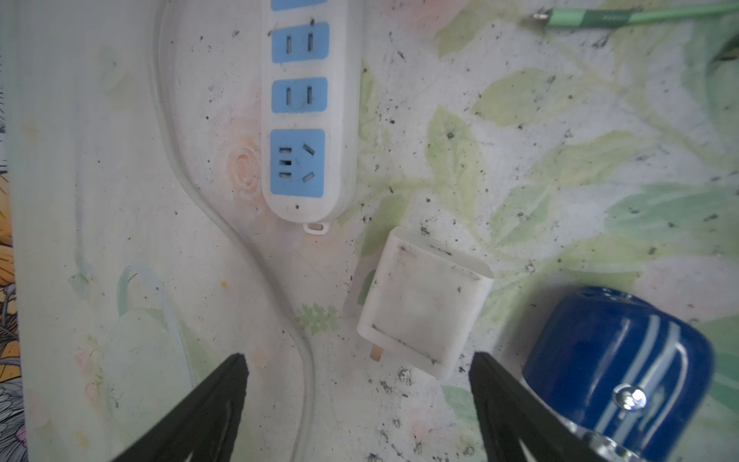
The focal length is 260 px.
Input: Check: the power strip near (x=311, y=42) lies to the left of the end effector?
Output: Yes
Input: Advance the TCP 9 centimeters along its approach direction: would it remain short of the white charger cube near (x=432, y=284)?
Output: No
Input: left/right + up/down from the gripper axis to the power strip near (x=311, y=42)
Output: You'd move 2.7 centimeters to the left and 10.6 centimeters up.
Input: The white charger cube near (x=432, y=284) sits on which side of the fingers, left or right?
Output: My answer: right.
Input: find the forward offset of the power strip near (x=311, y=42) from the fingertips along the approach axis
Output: 10.4 centimeters in the pointing direction.
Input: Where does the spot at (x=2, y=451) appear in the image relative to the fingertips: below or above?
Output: The spot at (x=2, y=451) appears below the fingertips in the image.
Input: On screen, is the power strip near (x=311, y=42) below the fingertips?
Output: No.
